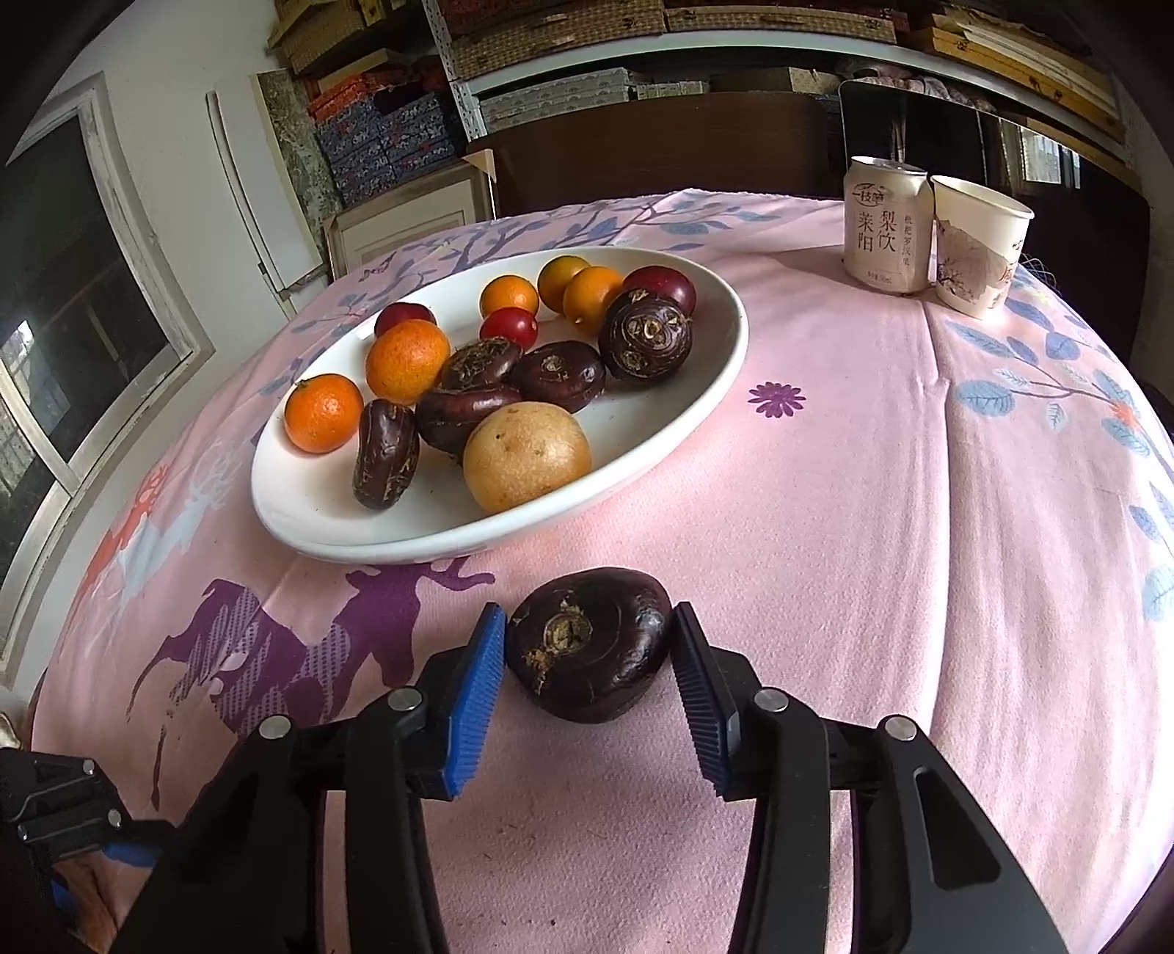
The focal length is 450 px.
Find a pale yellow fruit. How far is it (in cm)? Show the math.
Location: (527, 448)
Endpoints: (464, 477), (578, 426)
Apparent size = √((578 - 464)² + (477 - 426)²) = 125 px
True size ≈ 4.0 cm
Distance from the camera = focal length × true size / apparent size = 450 × 4.0 / 125 = 14.4 cm
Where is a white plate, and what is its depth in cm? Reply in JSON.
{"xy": [303, 501], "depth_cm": 17.9}
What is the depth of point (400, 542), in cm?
12.0
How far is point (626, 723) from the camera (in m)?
0.114
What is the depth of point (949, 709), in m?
0.087
